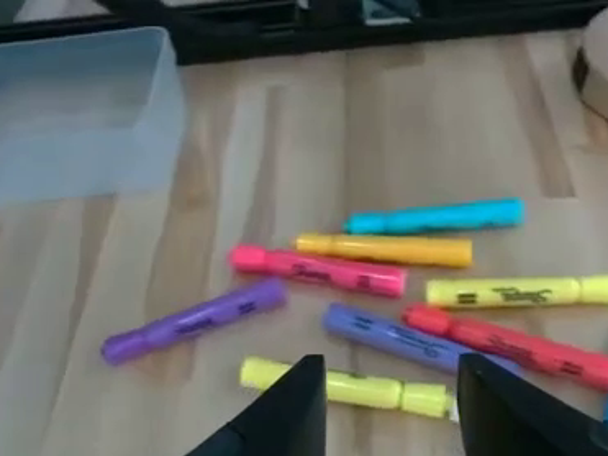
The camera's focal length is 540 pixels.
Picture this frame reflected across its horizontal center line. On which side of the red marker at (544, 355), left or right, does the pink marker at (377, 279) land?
Left.
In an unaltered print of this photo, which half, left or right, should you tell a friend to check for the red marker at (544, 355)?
Right.
